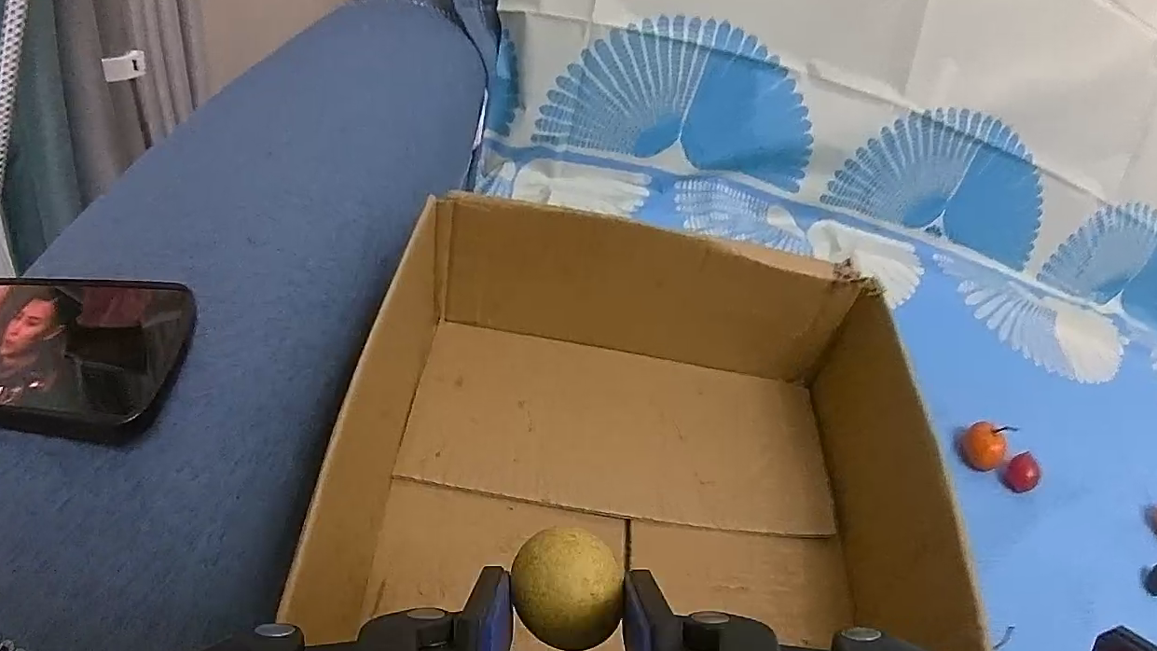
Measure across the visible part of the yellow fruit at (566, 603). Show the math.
True size: about 2.4 cm
Edges: (566, 528), (566, 650)
Size in the image = 650 - 528 = 122 px
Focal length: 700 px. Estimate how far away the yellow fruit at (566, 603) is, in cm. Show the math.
Depth = focal length * true size / size in the image = 700 * 2.4 / 122 = 13.8 cm
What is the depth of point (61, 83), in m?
0.53
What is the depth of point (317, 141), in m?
0.38
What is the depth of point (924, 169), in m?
0.61
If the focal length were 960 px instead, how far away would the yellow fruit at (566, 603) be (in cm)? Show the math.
Depth = focal length * true size / size in the image = 960 * 2.4 / 122 = 18.9 cm
